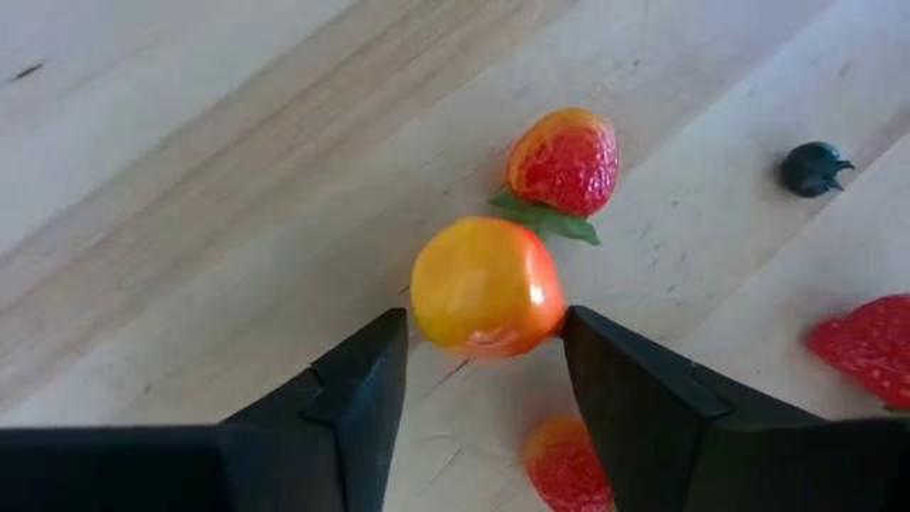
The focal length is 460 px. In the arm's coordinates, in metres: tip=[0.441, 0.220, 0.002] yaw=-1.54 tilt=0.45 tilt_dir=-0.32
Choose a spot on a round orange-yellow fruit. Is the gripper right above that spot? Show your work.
Round orange-yellow fruit: at (485, 286)
Spot straight below the gripper: (497, 334)
Offset right in the image ≈ -0.006 m
Offset up in the image ≈ 0.011 m
Image right, in the arm's axes = (cos(yaw), sin(yaw)) = (cos(-1.54), sin(-1.54)) = (0.031, -1.000)
Image up, in the arm's axes = (-sin(yaw), cos(yaw)) = (1.000, 0.031)
Move = offset right × image right + offset up × image up = -0.006 × (0.031, -1.000) + 0.011 × (1.000, 0.031) = (0.011, 0.006) m
Goal = tip + move = (0.441, 0.220) + (0.011, 0.006) = (0.452, 0.226) m
Distance to move = √(0.011² + 0.006²) = 0.013 m
Lined up (within 0.02 m)? 0.013 < 0.02, so yes
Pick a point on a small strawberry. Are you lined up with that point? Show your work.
Small strawberry: at (565, 161)
Spot straight below the gripper: (497, 334)
Offset right in the image ≈ 0.012 m
Offset up in the image ≈ 0.039 m
Image right, in the arm's axes = (cos(yaw), sin(yaw)) = (cos(-1.54), sin(-1.54)) = (0.031, -1.000)
Image up, in the arm's axes = (-sin(yaw), cos(yaw)) = (1.000, 0.031)
Move = offset right × image right + offset up × image up = 0.012 × (0.031, -1.000) + 0.039 × (1.000, 0.031) = (0.039, -0.011) m
Goal = tip + move = (0.441, 0.220) + (0.039, -0.011) = (0.480, 0.209) m
Distance to move = √(0.039² + (-0.011)²) = 0.041 m
Lined up (within 0.02 m)? 0.041 ≥ 0.02, so no
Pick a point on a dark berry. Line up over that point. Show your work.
Dark berry: at (815, 168)
Spot straight below the gripper: (497, 334)
Offset right in the image ≈ 0.090 m
Offset up in the image ≈ 0.044 m
Image right, in the arm's axes = (cos(yaw), sin(yaw)) = (cos(-1.54), sin(-1.54)) = (0.031, -1.000)
Image up, in the arm's axes = (-sin(yaw), cos(yaw)) = (1.000, 0.031)
Move = offset right × image right + offset up × image up = 0.090 × (0.031, -1.000) + 0.044 × (1.000, 0.031) = (0.047, -0.089) m
Goal = tip + move = (0.441, 0.220) + (0.047, -0.089) = (0.488, 0.131) m
Distance to move = √(0.047² + (-0.089)²) = 0.101 m
Lined up to begin with (within 0.02 m)? 0.101 ≥ 0.02, so no
